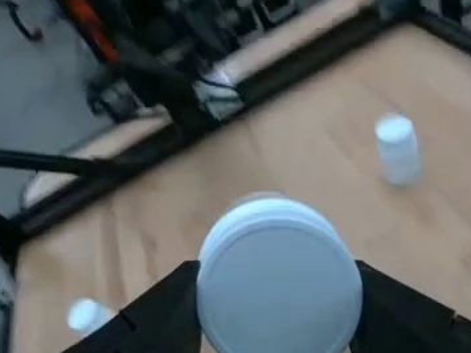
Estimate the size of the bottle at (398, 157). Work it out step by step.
Actual span ≈ 7.9 cm
Opposite edges: (392, 114), (403, 184)
Span in the image = sqrt((403 - 392)^2 + (184 - 114)^2) = 71 px
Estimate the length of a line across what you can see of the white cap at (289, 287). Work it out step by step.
Actual span ≈ 3.4 cm
Opposite edges: (197, 287), (360, 287)
Span in the image = 360 - 197 = 163 px
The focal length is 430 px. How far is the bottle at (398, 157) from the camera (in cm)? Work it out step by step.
Depth = focal length * actual span / span in the image = 430 * 7.9 / 71 = 47.8 cm
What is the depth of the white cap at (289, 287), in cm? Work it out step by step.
Depth = focal length * actual span / span in the image = 430 * 3.4 / 163 = 9.0 cm
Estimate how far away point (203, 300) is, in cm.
8.9
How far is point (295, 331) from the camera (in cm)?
8.8
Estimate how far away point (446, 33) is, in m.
0.58
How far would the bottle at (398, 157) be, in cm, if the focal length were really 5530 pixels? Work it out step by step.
Depth = focal length * actual span / span in the image = 5530 * 7.9 / 71 = 615.3 cm
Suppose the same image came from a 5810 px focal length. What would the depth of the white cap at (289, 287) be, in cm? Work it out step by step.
Depth = focal length * actual span / span in the image = 5810 * 3.4 / 163 = 121.2 cm
